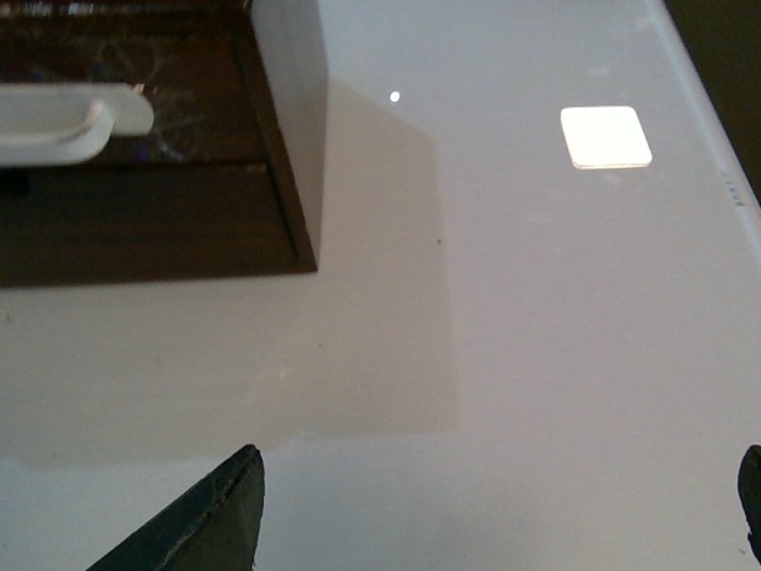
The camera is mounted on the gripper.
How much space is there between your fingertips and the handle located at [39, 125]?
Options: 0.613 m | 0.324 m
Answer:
0.324 m
